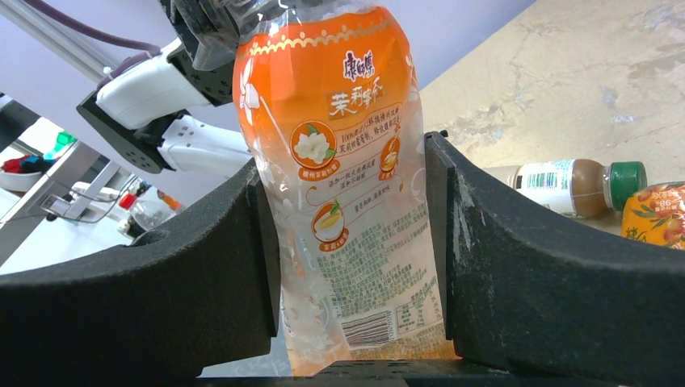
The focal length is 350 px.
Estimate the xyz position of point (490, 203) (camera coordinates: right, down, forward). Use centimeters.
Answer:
(3.2, 0.1, 7.9)

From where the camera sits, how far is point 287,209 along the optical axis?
0.115m

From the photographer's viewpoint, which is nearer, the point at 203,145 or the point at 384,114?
the point at 384,114

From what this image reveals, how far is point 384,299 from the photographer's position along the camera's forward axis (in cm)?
12.2

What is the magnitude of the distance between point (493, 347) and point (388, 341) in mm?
51

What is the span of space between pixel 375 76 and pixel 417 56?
592 mm

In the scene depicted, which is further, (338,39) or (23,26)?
(23,26)

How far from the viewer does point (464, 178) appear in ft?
0.304

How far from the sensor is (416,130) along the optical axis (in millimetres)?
119

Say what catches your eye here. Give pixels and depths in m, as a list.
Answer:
- green cap [627, 185]: 0.281 m

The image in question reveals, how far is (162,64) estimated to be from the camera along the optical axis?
32.9 cm

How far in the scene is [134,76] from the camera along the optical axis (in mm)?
359

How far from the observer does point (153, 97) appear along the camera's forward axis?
36.8 centimetres

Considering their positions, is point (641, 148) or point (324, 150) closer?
point (324, 150)

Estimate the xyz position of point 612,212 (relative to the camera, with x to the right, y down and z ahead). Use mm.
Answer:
(240, 13, 315)

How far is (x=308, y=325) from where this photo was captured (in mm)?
124

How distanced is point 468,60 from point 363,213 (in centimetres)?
63.0
